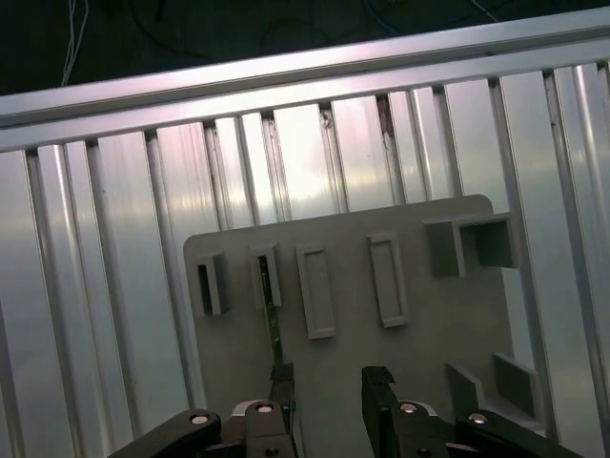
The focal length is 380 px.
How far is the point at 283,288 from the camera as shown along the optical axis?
0.800 ft

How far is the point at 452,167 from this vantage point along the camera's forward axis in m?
0.26

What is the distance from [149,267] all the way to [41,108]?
12.8 cm

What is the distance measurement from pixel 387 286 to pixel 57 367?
0.22m

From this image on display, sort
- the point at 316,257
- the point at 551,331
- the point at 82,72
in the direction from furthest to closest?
the point at 82,72
the point at 551,331
the point at 316,257

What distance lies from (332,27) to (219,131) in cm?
97.6

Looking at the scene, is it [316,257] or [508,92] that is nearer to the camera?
[316,257]

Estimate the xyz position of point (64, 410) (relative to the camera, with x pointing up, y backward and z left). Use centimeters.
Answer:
(-11.6, -24.7, 15.8)

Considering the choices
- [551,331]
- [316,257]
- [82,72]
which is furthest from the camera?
[82,72]

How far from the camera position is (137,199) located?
25.2 cm

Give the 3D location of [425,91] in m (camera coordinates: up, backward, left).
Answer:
(0.098, -0.258, -0.084)

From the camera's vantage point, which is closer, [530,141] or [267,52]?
[530,141]

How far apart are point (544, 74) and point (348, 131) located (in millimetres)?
147

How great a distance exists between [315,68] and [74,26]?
1.14 metres

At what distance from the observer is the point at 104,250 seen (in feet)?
0.83

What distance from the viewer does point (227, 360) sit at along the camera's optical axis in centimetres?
24.4

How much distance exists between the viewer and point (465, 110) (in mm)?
260

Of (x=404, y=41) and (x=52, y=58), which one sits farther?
(x=52, y=58)

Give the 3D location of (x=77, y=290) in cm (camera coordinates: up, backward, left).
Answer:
(-3.7, -25.0, 15.1)

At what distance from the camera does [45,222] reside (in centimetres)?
25.2

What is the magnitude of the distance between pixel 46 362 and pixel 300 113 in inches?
9.35

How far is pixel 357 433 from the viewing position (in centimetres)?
24.6

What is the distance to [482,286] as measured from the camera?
25.0 cm
